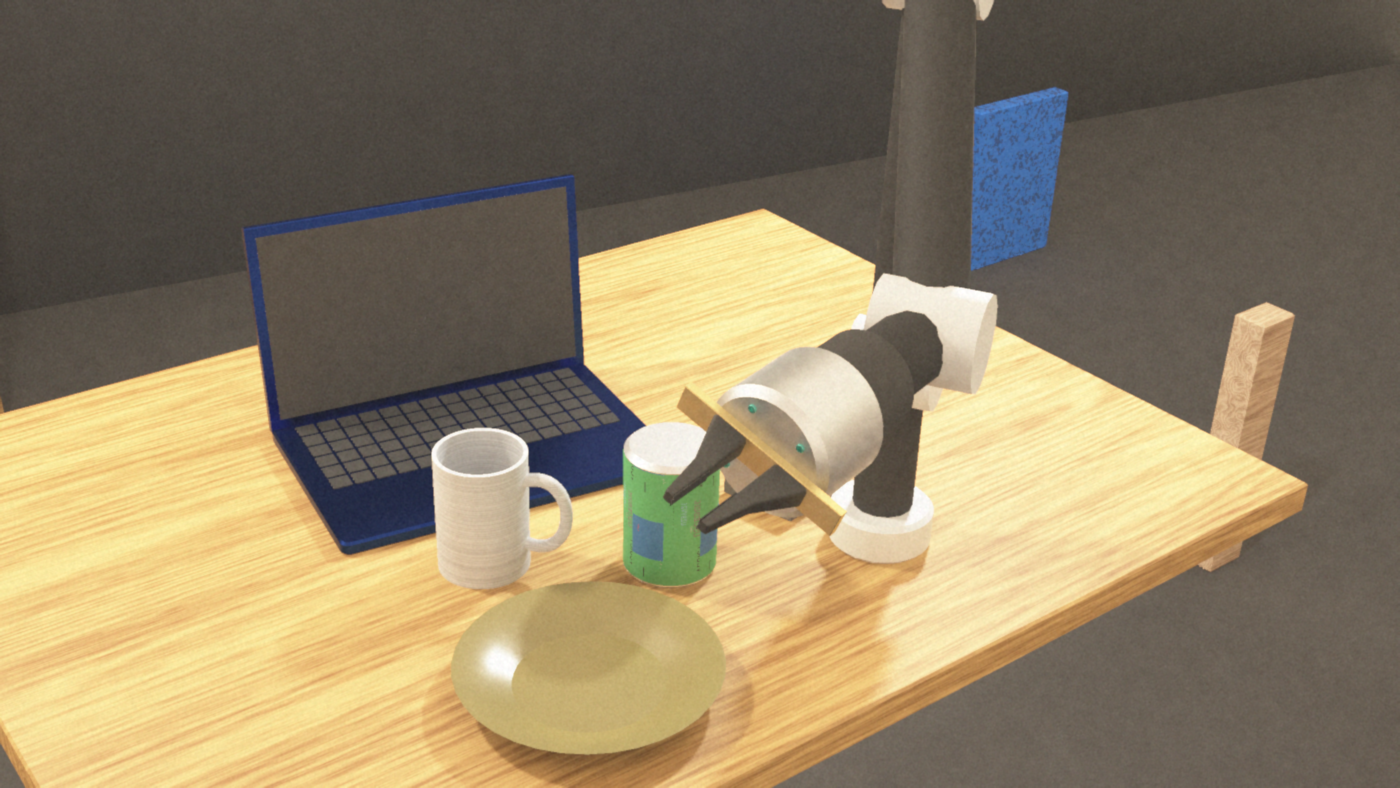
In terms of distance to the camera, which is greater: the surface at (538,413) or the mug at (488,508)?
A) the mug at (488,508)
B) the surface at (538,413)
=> B)
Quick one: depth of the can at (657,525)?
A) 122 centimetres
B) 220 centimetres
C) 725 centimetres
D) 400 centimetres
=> A)
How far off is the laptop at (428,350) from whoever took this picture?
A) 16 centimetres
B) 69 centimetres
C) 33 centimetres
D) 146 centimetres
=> D)
